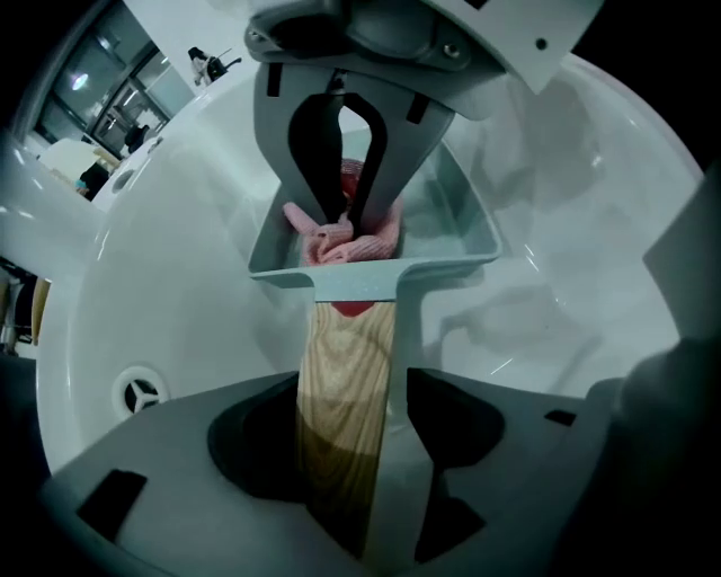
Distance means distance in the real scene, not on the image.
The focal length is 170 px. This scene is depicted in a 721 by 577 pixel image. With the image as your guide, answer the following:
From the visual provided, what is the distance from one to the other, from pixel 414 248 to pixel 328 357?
10.2 cm

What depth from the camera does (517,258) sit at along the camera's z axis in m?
0.129

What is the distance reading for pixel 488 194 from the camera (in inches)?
5.83

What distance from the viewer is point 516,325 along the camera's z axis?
0.367 ft

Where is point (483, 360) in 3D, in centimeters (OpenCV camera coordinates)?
(9.4, 5.6, 10.8)

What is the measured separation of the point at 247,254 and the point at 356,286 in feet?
0.403

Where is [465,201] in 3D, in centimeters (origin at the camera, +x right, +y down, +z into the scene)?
(8.3, -6.9, 11.4)

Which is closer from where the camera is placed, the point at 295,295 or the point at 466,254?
the point at 466,254

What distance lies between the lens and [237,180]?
0.165 metres

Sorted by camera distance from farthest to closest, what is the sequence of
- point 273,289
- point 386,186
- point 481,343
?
point 273,289 > point 481,343 > point 386,186

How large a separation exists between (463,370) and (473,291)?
65 mm

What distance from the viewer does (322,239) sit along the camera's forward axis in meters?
0.109

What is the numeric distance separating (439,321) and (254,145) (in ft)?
0.953

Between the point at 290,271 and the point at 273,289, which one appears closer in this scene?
the point at 290,271

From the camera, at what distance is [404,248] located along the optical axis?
0.128 metres

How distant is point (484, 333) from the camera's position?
0.379 ft

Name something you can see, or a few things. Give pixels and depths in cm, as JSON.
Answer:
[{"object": "scrubber", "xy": [339, 241], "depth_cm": 11.0}]

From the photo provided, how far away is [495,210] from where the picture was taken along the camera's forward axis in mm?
145
